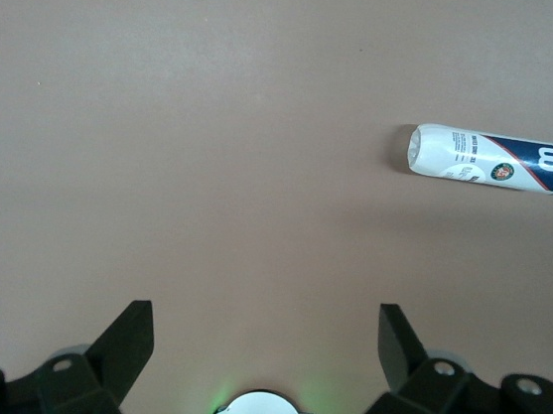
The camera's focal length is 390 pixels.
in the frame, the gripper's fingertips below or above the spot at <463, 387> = above
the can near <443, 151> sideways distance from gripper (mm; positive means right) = 218
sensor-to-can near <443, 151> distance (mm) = 525
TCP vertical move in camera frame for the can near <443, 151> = up
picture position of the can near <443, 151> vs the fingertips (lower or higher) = higher
